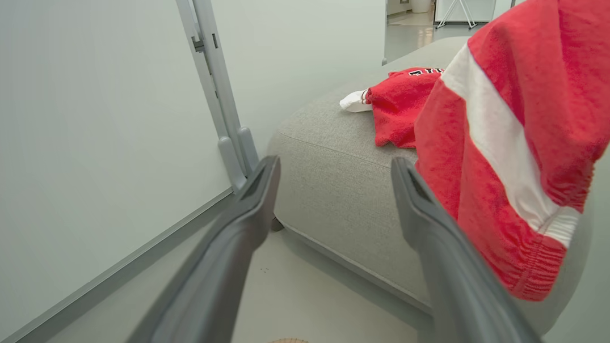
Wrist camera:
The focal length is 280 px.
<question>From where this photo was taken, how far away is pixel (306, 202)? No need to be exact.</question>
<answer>53 centimetres</answer>
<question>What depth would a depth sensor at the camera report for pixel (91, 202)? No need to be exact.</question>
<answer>57 centimetres</answer>
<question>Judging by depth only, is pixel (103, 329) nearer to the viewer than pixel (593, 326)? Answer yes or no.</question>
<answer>no</answer>
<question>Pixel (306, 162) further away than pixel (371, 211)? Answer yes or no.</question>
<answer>yes</answer>
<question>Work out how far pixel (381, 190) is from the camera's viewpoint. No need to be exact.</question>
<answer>41 centimetres</answer>
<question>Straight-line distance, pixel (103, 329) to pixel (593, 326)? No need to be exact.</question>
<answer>93 centimetres</answer>
